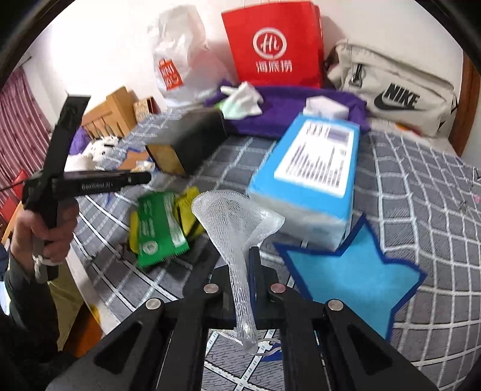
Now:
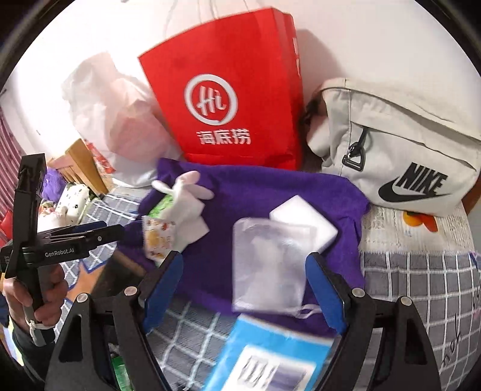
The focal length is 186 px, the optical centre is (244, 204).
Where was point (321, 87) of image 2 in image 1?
[335, 45]
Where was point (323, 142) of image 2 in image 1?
[336, 75]
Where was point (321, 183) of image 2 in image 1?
[337, 93]
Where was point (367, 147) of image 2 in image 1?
[363, 76]
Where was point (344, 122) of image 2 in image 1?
[348, 63]
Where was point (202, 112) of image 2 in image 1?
[263, 50]
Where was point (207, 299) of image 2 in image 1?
[271, 122]
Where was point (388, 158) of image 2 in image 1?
[376, 80]
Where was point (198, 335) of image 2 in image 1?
[257, 156]
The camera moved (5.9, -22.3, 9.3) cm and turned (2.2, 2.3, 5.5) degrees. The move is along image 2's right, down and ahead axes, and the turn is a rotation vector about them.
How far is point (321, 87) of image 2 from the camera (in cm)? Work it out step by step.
In image 1: (335, 45)
Lens distortion: too large to triangulate
Estimated depth ≈ 20.2 cm
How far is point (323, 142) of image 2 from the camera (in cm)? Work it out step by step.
In image 1: (336, 75)
Lens distortion: too large to triangulate
Estimated depth ≈ 24.9 cm
